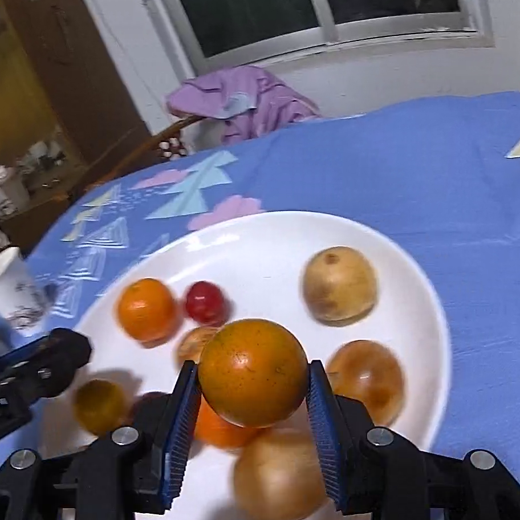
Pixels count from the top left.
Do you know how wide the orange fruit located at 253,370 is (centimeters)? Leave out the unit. 3.6
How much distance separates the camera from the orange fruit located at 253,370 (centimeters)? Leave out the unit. 10.7
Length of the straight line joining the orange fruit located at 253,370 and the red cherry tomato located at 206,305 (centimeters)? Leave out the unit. 12.5
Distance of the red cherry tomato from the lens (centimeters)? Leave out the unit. 22.7
